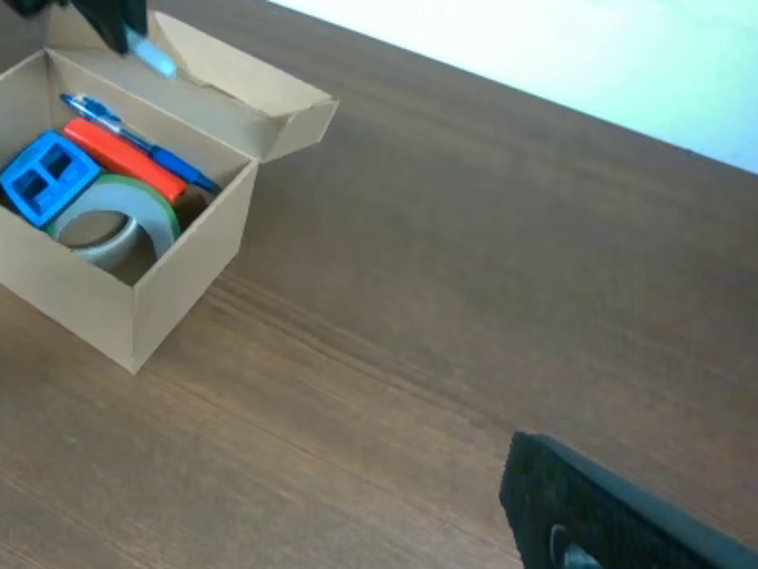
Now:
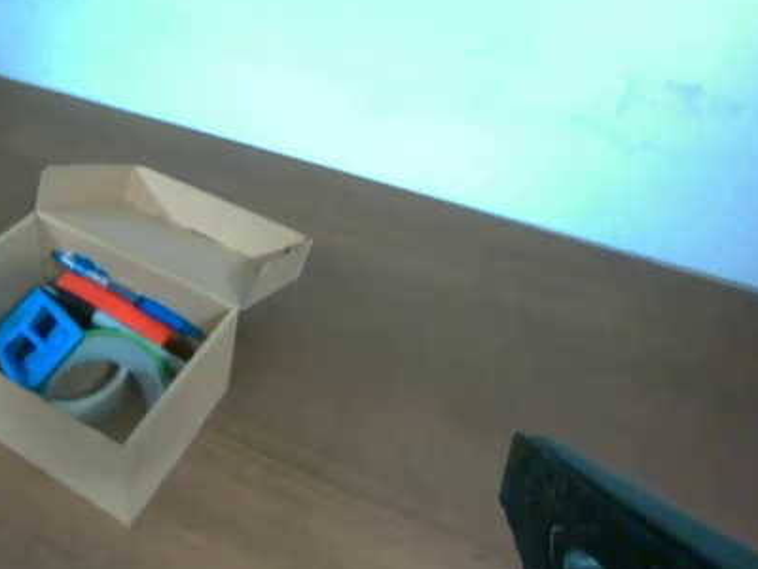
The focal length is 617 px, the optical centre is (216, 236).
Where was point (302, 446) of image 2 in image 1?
[312, 309]
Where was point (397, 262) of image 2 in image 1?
[423, 135]
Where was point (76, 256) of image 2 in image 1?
[87, 101]
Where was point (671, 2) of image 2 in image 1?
out of view
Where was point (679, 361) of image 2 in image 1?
[704, 254]
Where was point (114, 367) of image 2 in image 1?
[124, 218]
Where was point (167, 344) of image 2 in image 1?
[180, 196]
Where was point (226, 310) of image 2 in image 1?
[245, 162]
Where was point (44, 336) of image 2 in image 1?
[56, 173]
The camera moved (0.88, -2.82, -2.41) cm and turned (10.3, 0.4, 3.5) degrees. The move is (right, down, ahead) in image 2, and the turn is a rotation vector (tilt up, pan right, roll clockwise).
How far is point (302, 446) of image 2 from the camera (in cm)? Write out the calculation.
Match in image 1: (312, 309)
Lens distortion: small
Without the rotation = (312, 309) rotated by (-10.3, -0.4, -3.5) degrees = (319, 419)
Shift in y = 419 - 446 = -27 px
Pixels from centre = 419 - 236 = 183 px
Depth = (focal length * move down - pixels from centre * move ahead) / shift = (617 * (-2.82) - 183 * (-2.41)) / (-27) = (-1739.94 - (-441.03)) / (-27) = -1298.91 / (-27) = 48.1 cm
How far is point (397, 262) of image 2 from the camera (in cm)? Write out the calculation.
Match in image 1: (423, 135)
Lens distortion: small
Without the rotation = (423, 135) rotated by (-10.3, -0.4, -3.5) degrees = (412, 235)
Shift in y = 235 - 262 = -27 px
Pixels from centre = 235 - 236 = -1 px
Depth = (focal length * move down - pixels from centre * move ahead) / shift = (617 * (-2.82) - (-1) * (-2.41)) / (-27) = (-1739.94 - 2.41) / (-27) = -1742.35 / (-27) = 64.5 cm
